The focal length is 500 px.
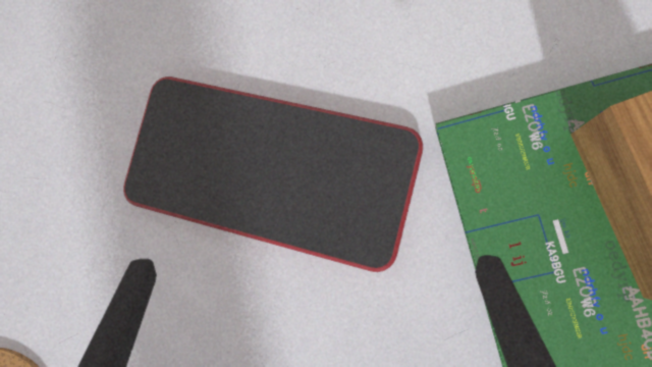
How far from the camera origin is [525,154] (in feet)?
0.700

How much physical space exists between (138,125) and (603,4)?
0.232m

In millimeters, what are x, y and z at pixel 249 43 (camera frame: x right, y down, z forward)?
(-39, -72, 256)

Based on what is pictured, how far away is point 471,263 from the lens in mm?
224

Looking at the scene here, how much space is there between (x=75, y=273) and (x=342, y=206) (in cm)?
14.6

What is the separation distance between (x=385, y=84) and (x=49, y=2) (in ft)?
0.645

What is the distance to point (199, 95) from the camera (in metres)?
0.249

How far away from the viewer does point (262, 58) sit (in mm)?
253

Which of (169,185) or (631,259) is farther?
(169,185)

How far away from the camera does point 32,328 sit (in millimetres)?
261

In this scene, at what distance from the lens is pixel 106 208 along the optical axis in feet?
0.854

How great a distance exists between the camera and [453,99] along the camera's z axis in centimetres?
23.3

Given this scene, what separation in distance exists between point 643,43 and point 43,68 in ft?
0.992

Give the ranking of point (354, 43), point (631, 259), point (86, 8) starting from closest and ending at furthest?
1. point (631, 259)
2. point (354, 43)
3. point (86, 8)

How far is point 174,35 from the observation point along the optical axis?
26.4 centimetres

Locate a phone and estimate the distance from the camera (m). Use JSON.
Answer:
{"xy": [275, 171], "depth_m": 0.237}

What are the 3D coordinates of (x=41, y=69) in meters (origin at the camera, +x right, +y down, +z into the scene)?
(-0.158, -0.063, 0.277)

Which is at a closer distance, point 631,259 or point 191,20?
point 631,259
